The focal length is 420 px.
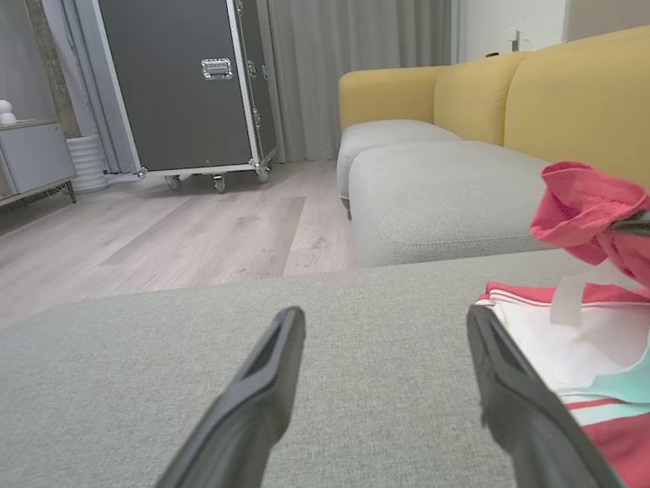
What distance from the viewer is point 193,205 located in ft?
8.025

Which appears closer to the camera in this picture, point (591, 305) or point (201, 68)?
point (591, 305)

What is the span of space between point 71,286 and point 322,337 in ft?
4.790

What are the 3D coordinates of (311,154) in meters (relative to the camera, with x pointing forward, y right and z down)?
(3.699, -0.102, -0.762)

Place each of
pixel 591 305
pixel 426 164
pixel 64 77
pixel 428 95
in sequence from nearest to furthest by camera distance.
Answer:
pixel 591 305 < pixel 426 164 < pixel 428 95 < pixel 64 77

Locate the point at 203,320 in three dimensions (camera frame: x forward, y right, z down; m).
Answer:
(0.378, -0.106, 0.068)

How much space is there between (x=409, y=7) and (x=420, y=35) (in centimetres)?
21.4

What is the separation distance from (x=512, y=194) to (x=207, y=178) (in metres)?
2.673

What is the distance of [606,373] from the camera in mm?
202

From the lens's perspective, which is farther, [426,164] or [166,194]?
[166,194]

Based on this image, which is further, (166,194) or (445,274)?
(166,194)

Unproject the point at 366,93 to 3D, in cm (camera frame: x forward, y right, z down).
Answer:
(271.9, 27.3, -95.4)

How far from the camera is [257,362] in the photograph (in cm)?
8.7

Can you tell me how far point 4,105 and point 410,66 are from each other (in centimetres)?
271.3

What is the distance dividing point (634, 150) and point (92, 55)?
12.420 feet

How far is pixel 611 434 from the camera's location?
0.177 meters

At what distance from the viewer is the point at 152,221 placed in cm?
220.1

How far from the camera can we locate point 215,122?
2563 mm

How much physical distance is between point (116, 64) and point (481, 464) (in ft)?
9.124

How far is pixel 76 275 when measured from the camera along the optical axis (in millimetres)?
1610

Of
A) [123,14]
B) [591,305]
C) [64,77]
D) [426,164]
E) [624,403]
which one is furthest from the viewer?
[64,77]

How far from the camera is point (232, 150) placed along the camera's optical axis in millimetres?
2614

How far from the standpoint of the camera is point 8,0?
290.8 cm
